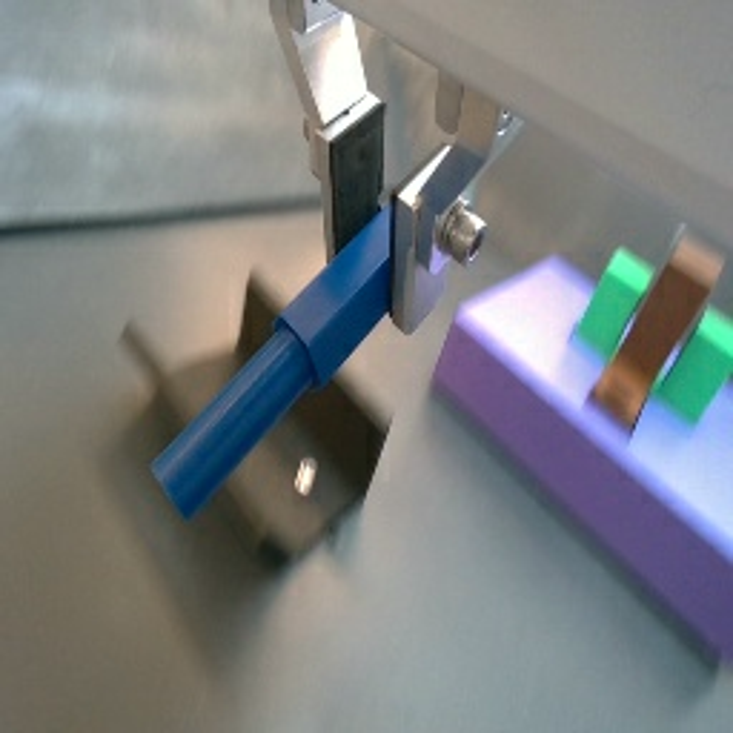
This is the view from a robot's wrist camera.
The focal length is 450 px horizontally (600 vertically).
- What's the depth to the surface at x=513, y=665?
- Somewhere near 8.9 in.
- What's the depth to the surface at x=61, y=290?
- Somewhere near 11.5 in.
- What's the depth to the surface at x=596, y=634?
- Somewhere near 10.1 in.
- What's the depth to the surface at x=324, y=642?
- Somewhere near 7.9 in.
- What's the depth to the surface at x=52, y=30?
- Somewhere near 13.3 in.
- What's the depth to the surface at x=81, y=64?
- Somewhere near 13.8 in.
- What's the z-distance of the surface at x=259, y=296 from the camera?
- I'd estimate 11.0 in.
